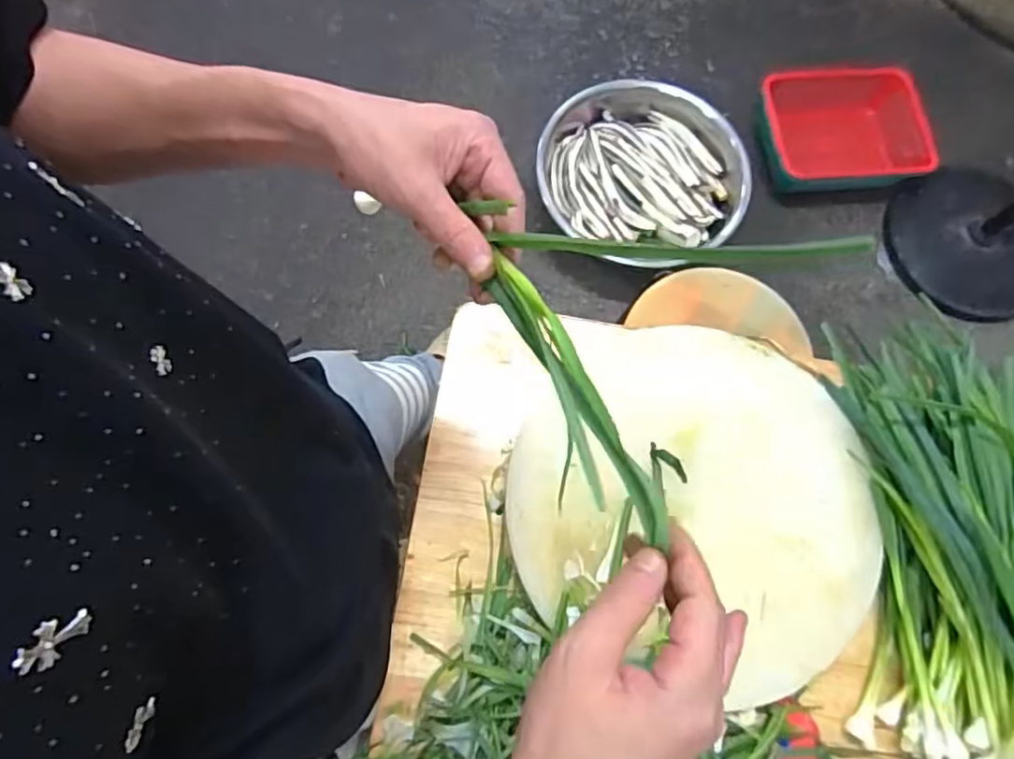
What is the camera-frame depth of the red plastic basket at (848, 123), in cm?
158.7
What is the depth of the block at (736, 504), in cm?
64.7
